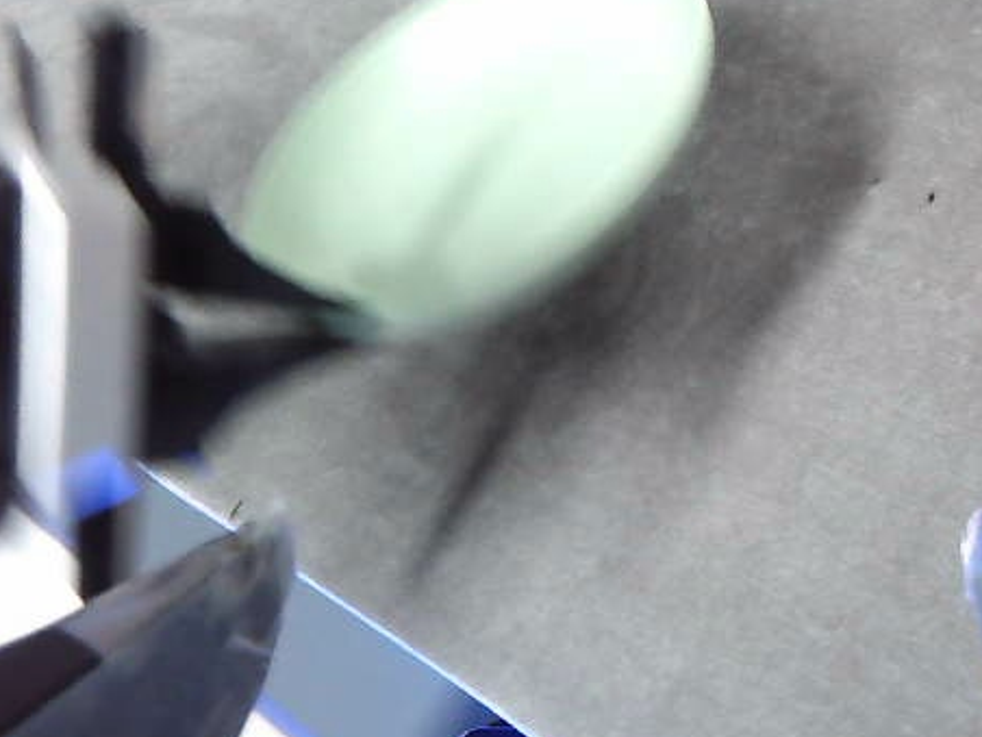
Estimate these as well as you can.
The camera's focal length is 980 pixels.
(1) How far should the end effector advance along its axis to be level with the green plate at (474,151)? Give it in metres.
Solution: About 0.31 m, forward only.
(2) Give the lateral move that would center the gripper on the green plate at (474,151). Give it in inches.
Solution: 3 in to the left, approximately.
